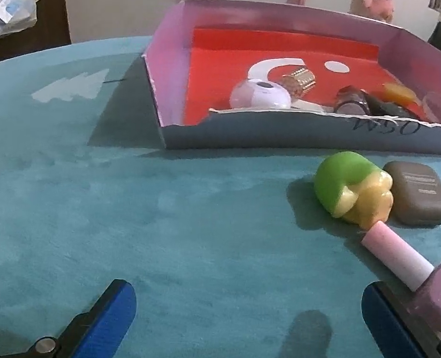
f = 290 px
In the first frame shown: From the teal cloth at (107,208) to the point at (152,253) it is 4 cm.
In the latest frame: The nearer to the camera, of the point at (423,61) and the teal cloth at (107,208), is the teal cloth at (107,208).
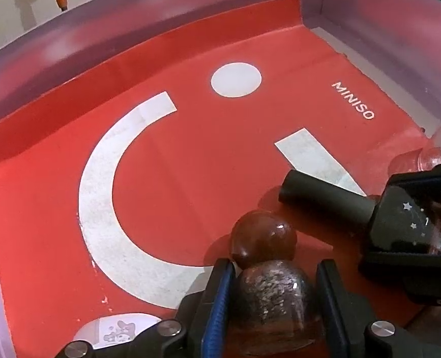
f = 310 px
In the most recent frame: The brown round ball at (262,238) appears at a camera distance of 11 cm.
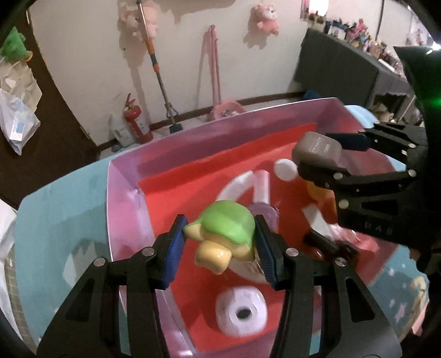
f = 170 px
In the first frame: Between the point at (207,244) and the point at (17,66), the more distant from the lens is the point at (17,66).
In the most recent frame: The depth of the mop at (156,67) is 73 cm.
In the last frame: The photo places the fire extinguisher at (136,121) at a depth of 102 cm.
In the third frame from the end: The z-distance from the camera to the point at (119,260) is 14 cm.
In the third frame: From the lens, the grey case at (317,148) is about 13 cm away.
